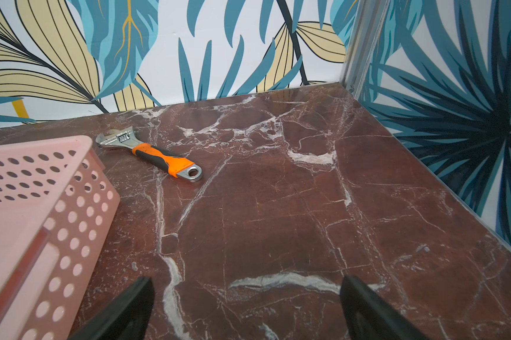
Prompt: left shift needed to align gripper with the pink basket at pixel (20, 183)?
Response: Yes

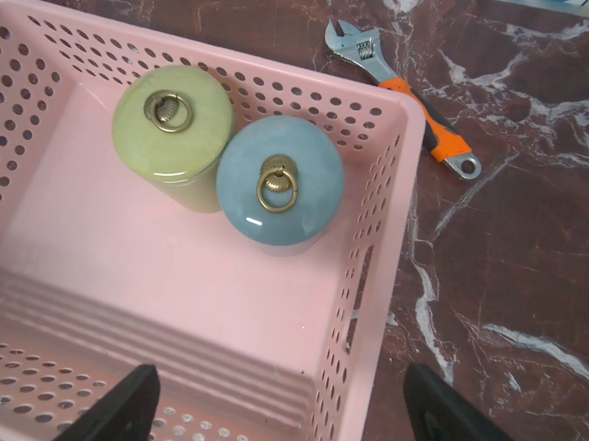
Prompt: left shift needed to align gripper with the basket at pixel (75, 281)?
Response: Yes

